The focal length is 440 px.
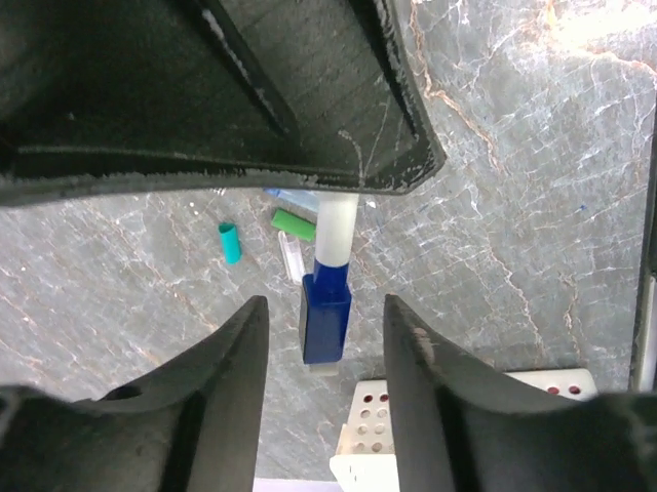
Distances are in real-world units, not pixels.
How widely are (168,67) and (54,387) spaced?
596mm

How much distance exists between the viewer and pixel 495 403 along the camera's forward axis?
0.064m

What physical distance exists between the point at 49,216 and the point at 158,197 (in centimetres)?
10.9

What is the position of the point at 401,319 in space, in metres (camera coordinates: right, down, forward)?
(0.019, 0.019, 0.114)

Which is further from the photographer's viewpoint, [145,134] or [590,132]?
[590,132]

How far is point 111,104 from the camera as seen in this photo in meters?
0.064

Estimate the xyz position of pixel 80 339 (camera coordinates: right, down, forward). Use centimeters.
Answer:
(-25.8, 9.8, 46.0)

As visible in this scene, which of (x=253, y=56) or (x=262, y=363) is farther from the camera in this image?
(x=262, y=363)

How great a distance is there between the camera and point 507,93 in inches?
9.36

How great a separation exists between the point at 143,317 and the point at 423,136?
0.387m

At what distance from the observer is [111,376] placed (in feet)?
1.613

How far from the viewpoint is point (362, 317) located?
0.359 m

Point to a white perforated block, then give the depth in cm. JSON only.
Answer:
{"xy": [372, 411], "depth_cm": 37.0}

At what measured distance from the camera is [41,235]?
378 millimetres

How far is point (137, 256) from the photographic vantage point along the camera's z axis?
0.369 m

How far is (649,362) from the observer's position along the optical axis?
1.074ft

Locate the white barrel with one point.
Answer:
(336, 231)

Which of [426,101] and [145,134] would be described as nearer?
[145,134]

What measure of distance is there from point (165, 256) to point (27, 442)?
34.7 cm
